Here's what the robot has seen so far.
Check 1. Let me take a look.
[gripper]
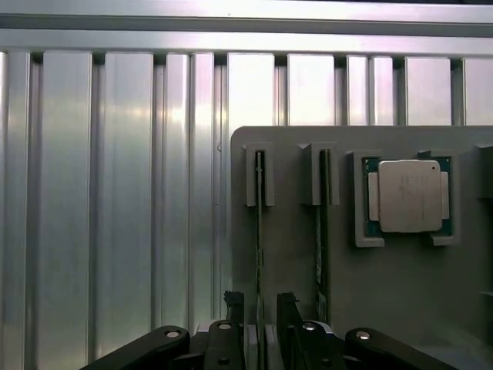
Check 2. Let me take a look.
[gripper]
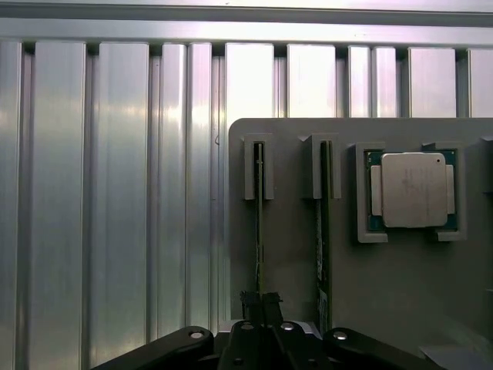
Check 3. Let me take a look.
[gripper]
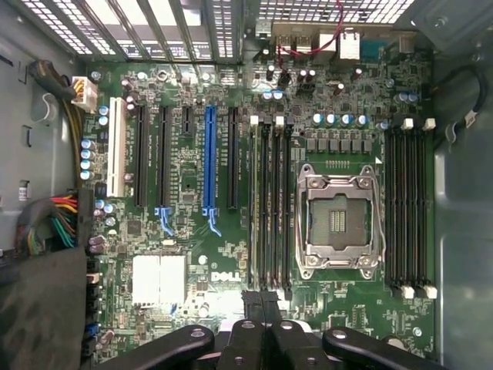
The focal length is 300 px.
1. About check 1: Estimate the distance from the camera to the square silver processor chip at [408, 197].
17.8 cm
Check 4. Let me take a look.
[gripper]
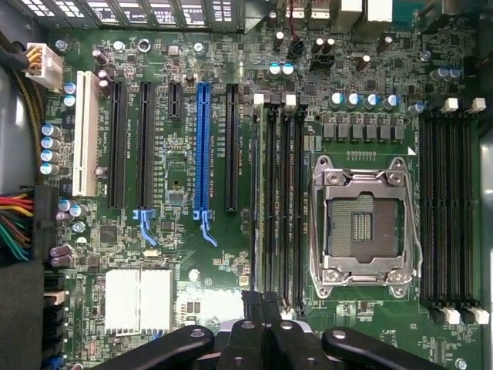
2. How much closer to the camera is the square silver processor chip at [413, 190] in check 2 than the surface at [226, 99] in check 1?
2.9 cm
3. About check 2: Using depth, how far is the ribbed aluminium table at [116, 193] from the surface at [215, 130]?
7.4 cm
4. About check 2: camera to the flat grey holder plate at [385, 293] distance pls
18.3 cm
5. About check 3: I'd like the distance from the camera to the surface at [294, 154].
27.8 cm
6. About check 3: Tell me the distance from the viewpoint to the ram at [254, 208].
27.4 cm
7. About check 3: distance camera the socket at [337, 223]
27.4 cm
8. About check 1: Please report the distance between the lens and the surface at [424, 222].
17.8 cm
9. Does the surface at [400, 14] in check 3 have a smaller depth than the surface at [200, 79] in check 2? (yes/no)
no
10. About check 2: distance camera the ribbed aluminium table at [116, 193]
18.9 cm
